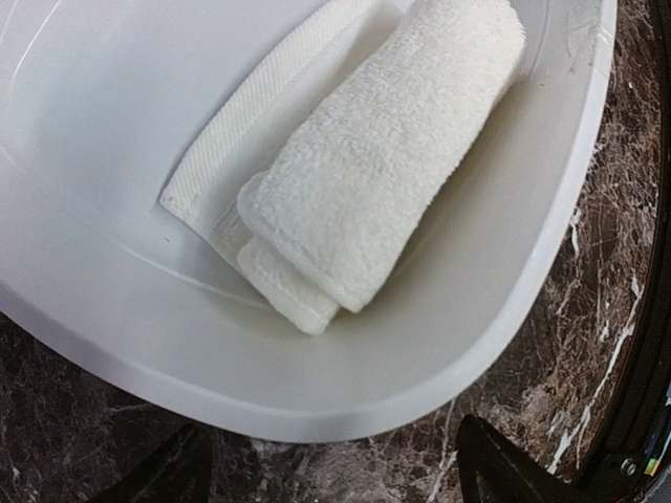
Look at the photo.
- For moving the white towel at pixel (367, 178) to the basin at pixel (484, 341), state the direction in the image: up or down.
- down
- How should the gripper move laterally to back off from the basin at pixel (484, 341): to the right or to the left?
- left
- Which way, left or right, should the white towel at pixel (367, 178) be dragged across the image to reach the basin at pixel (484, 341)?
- right
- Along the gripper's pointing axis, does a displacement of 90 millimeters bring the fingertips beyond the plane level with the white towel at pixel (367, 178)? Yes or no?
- yes
